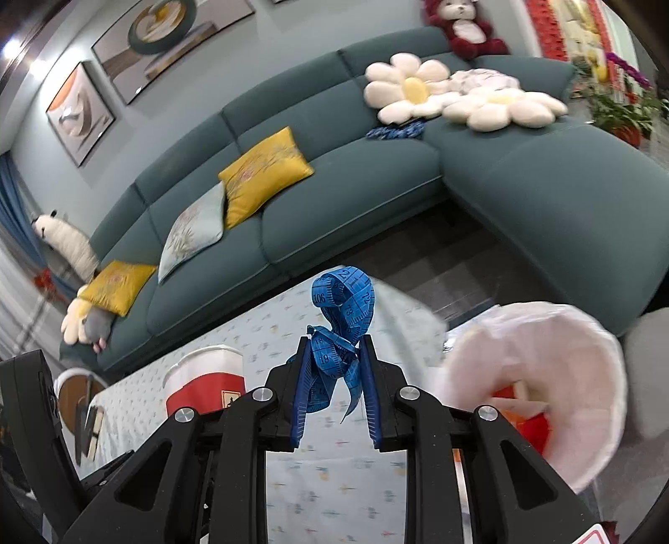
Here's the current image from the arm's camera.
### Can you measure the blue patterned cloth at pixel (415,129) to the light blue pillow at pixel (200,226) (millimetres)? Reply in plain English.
I get 980 mm.

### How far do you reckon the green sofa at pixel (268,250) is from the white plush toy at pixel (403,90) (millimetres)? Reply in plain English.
I get 1033 mm.

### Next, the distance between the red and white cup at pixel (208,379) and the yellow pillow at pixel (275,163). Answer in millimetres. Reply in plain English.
Straight line: 995 mm.

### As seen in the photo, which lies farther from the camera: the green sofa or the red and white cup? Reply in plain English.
The farther one is the green sofa.

